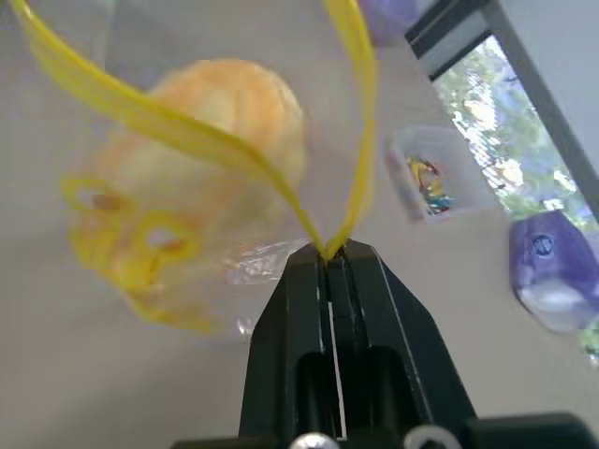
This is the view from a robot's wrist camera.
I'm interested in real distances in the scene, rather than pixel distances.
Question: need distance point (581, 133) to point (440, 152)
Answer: Roughly 11.7 inches in a straight line.

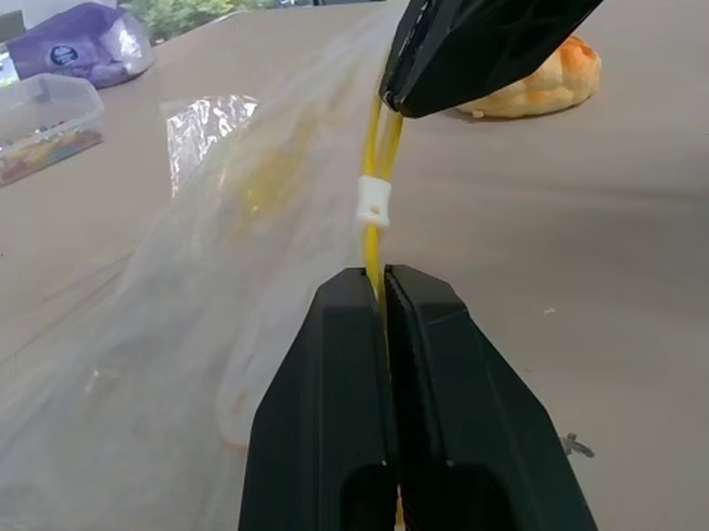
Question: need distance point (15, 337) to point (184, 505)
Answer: Roughly 4.8 inches in a straight line.

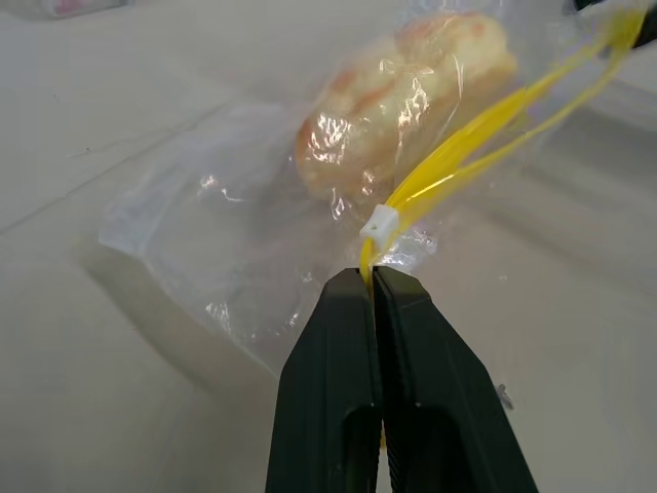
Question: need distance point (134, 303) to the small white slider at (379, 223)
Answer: Roughly 4.0 inches in a straight line.

